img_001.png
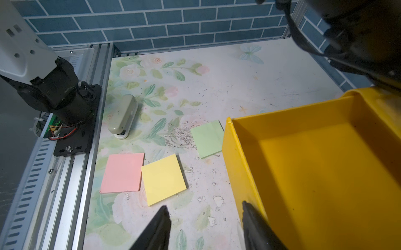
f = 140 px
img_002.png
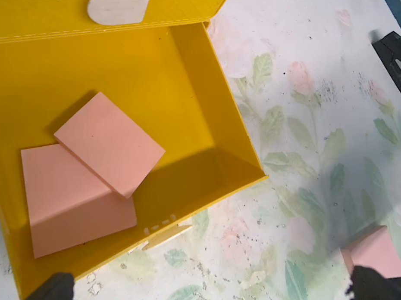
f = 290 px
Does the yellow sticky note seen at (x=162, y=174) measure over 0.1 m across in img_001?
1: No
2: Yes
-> 1
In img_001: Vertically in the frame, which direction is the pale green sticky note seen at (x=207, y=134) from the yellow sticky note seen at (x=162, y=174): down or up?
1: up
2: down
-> 1
